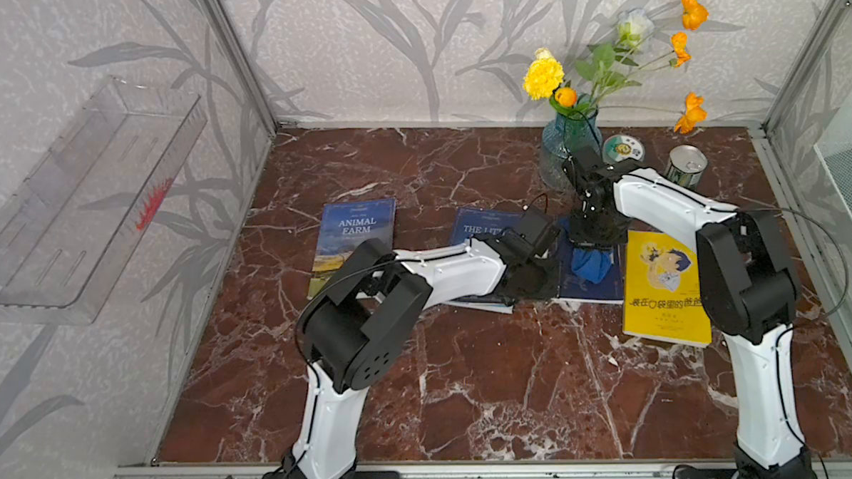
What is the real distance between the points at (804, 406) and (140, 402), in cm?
106.4
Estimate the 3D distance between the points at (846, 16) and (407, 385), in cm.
105.6
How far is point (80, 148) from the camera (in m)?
0.73
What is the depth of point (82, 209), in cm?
72.4
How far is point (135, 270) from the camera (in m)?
0.83
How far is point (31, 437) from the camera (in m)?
0.64
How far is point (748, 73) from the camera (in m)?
1.17
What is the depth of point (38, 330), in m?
0.66
